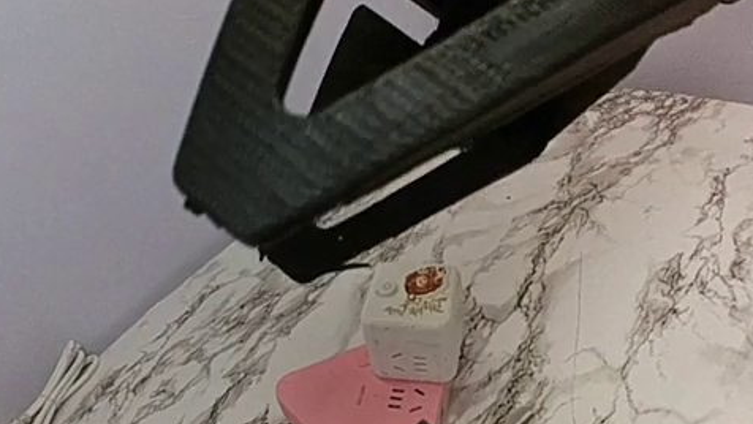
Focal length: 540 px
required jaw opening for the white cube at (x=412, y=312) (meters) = 0.061
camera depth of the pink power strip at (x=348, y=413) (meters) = 0.337
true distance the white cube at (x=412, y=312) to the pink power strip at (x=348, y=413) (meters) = 0.081
